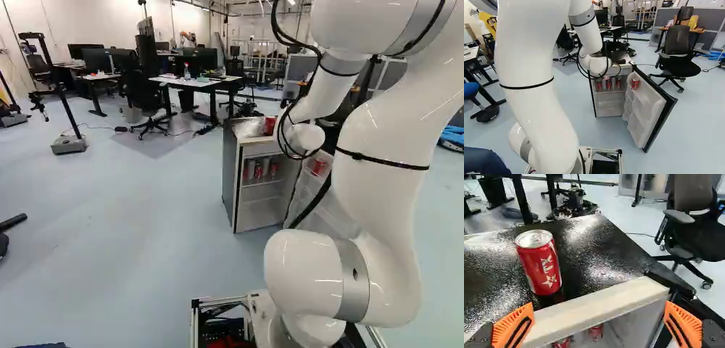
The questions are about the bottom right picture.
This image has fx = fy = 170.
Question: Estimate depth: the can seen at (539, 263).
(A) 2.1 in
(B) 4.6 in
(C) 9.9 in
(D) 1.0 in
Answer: (C)

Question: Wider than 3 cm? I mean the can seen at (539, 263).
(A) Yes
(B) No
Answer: (A)

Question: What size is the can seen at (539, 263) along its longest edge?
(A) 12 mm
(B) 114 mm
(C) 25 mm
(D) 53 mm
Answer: (B)

